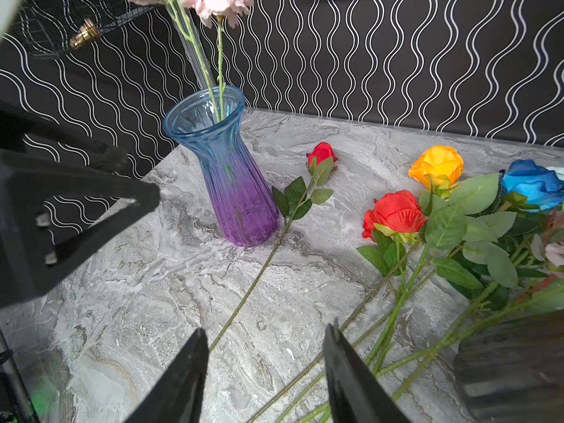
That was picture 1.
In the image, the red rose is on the right.
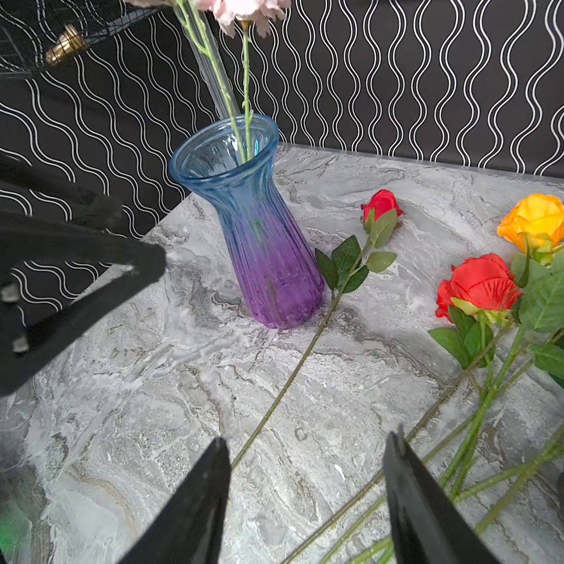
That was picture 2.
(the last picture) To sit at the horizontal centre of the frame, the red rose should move left.
